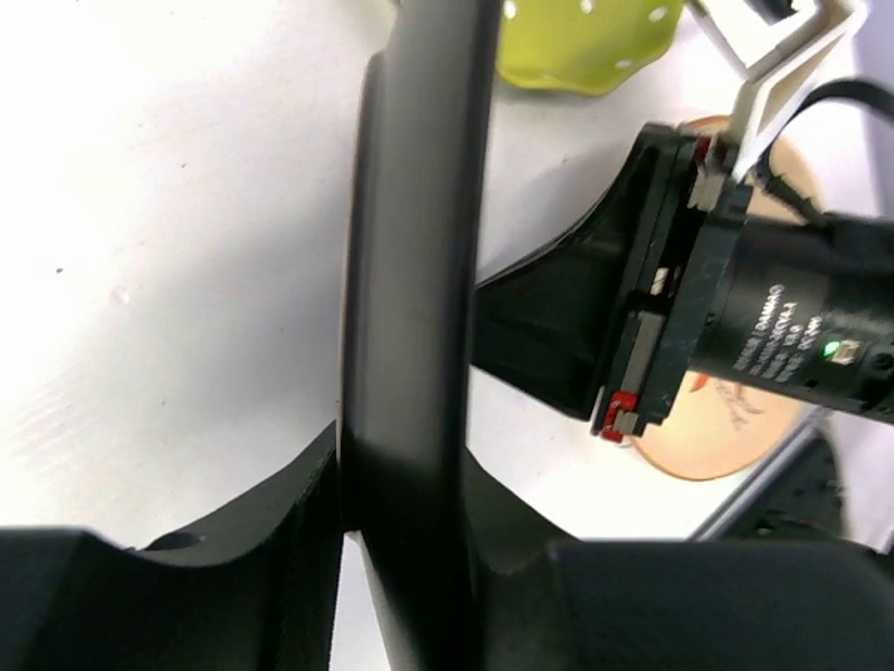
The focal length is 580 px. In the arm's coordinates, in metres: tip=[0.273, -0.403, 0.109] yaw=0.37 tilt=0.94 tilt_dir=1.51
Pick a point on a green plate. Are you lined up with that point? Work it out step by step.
Green plate: at (571, 45)
Spot straight below the gripper: (283, 393)
Error right in the image ≈ 0.130 m
Error up in the image ≈ 0.159 m
Image right, in the arm's axes = (cos(yaw), sin(yaw)) = (cos(0.37), sin(0.37)) = (0.932, 0.362)
Image up, in the arm's axes = (-sin(yaw), cos(yaw)) = (-0.362, 0.932)
Move = error right × image right + error up × image up = 0.130 × (0.932, 0.362) + 0.159 × (-0.362, 0.932) = (0.064, 0.195) m
Goal = tip + move = (0.273, -0.403) + (0.064, 0.195) = (0.337, -0.208) m
Length of the move = √(0.064² + 0.195²) = 0.205 m
Lined up (within 0.02 m)? 0.205 ≥ 0.02, so no
